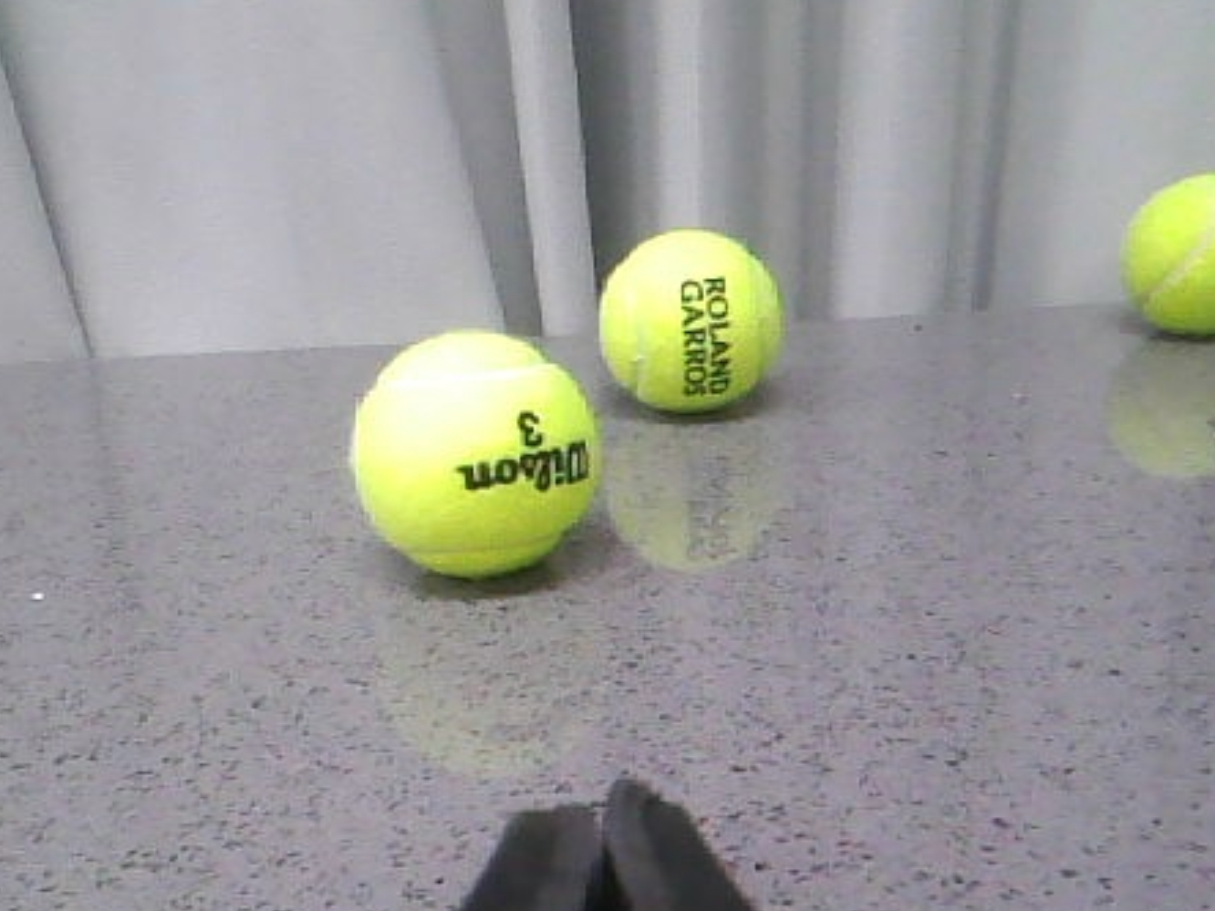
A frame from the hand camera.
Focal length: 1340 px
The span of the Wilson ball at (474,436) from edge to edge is 6.5 cm.
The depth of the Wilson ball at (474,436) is 34.5 cm.
